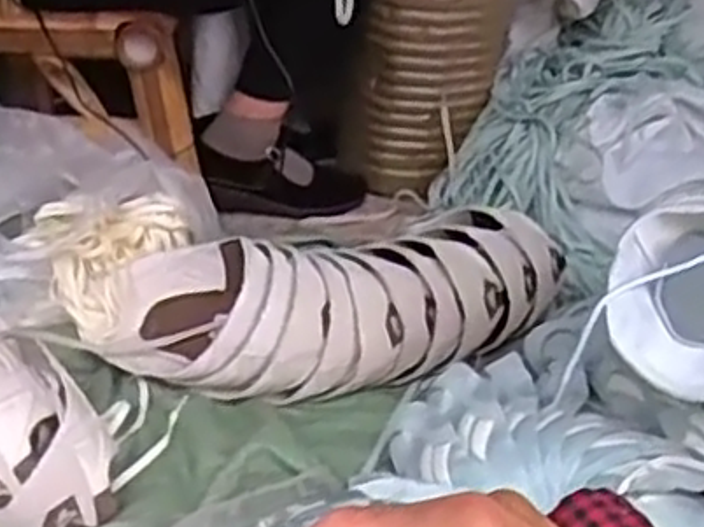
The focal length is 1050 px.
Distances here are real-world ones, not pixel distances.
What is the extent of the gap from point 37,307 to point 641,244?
2.080 feet

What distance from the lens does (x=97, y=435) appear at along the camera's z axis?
90.5 cm

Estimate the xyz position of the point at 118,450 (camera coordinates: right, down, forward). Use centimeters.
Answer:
(-21.5, 17.3, 96.1)

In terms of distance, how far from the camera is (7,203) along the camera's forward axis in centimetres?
115.9

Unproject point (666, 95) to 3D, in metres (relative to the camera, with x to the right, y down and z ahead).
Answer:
(0.380, -0.203, 1.263)

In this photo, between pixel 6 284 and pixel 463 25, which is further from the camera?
pixel 463 25

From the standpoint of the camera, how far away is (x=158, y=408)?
3.305 ft

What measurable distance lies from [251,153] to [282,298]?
0.363 metres

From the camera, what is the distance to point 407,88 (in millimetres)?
1343

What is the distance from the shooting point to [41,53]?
113.1 cm

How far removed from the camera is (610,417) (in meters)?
0.891

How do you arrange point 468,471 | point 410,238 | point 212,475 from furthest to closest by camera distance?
point 410,238, point 212,475, point 468,471

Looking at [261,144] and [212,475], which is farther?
[261,144]

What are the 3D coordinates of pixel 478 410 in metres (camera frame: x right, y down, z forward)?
(0.107, 0.124, 0.878)

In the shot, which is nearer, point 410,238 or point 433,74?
point 410,238

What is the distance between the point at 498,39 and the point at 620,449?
754 millimetres

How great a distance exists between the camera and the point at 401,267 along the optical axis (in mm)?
1038

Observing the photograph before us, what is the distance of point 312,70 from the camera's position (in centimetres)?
140.2

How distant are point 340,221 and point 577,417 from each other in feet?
1.798

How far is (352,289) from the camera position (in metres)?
1.011

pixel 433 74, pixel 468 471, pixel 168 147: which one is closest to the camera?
pixel 468 471

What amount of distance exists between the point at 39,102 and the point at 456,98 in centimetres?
58.8

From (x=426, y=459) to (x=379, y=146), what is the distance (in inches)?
24.51
